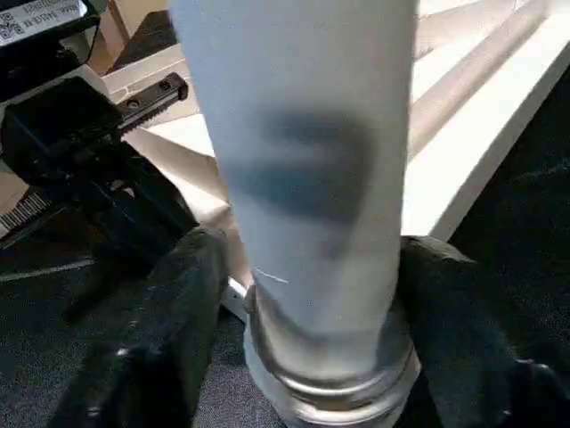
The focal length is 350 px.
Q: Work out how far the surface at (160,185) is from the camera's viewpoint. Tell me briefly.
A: 0.185 meters.
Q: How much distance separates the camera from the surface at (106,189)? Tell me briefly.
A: Estimated at 0.173 meters.
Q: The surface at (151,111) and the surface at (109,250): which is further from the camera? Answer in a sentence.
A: The surface at (109,250) is the farther one.
